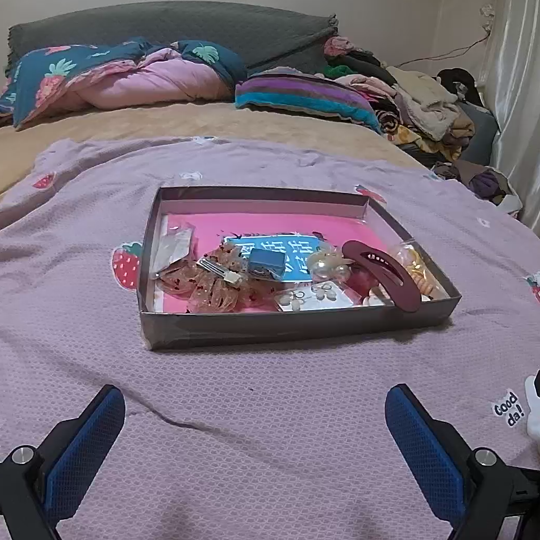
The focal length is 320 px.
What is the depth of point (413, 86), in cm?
144.3
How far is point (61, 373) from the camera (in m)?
0.209
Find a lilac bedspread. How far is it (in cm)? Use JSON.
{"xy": [286, 513], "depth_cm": 16.2}
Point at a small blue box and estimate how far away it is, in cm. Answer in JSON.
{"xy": [266, 264], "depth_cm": 26.8}
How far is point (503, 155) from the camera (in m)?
1.365
